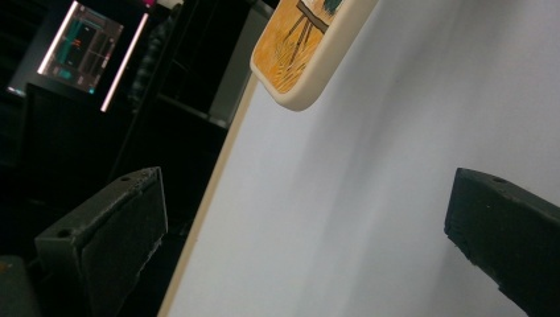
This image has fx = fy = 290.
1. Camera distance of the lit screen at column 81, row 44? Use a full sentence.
Along the camera's viewing axis, the lit screen at column 81, row 44 is 1.279 m out.
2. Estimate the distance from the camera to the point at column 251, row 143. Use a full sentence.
The point at column 251, row 143 lies at roughly 0.362 m from the camera.
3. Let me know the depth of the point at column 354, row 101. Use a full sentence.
The camera's distance to the point at column 354, row 101 comes out to 0.233 m.
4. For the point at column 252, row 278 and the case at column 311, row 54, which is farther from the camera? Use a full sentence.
Given the point at column 252, row 278 and the case at column 311, row 54, the farther one from the lens is the point at column 252, row 278.
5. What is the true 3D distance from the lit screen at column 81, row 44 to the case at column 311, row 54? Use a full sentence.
As the crow flies, the lit screen at column 81, row 44 to the case at column 311, row 54 is 1.546 m.
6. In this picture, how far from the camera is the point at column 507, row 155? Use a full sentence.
The camera's distance to the point at column 507, row 155 comes out to 0.134 m.
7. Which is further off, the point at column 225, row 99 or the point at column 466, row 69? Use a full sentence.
Of the point at column 225, row 99 and the point at column 466, row 69, the one farther from the camera is the point at column 225, row 99.
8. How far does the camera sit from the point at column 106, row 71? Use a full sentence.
The point at column 106, row 71 appears at a camera distance of 1.321 m.
